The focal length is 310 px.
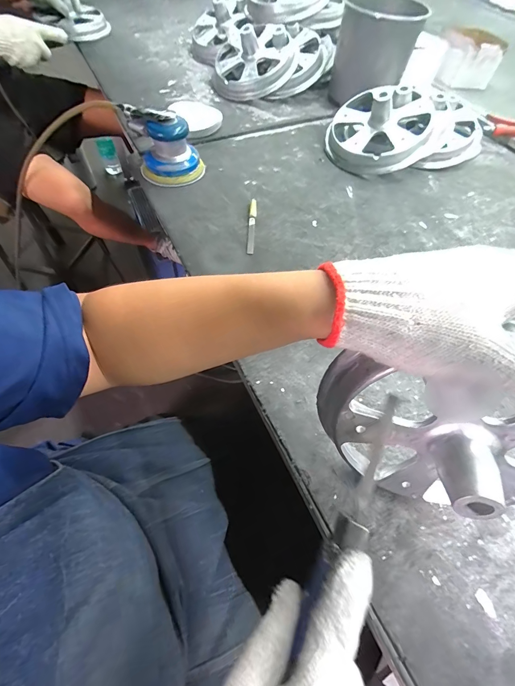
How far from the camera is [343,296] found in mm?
180

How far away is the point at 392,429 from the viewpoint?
0.26 metres

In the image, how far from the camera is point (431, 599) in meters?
0.29

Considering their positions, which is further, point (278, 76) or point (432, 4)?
point (432, 4)

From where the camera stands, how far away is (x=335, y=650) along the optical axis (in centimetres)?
18.7

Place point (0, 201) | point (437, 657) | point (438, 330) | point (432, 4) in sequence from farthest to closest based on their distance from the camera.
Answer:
point (432, 4) > point (0, 201) > point (437, 657) > point (438, 330)

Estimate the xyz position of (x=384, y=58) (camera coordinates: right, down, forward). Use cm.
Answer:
(27.7, -62.2, 65.5)

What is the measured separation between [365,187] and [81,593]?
0.69m

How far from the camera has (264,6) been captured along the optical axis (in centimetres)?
70.5

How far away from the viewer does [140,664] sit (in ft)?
0.88

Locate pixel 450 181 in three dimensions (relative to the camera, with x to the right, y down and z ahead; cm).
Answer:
(38.7, -32.5, 61.6)

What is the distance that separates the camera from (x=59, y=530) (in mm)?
236

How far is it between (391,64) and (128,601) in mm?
1021

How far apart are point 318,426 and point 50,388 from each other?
268 millimetres

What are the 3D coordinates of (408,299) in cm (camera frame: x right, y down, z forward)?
(8.4, -2.5, 17.4)

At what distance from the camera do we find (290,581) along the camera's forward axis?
0.785 feet

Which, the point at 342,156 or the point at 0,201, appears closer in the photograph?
the point at 342,156

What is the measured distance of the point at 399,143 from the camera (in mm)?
574

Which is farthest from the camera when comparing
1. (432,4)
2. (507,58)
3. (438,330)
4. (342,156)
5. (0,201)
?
(432,4)

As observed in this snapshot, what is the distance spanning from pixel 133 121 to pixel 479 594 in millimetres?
783

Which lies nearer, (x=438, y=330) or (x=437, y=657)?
(x=438, y=330)

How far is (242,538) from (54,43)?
44.81 inches

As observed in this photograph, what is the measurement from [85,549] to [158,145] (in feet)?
1.93
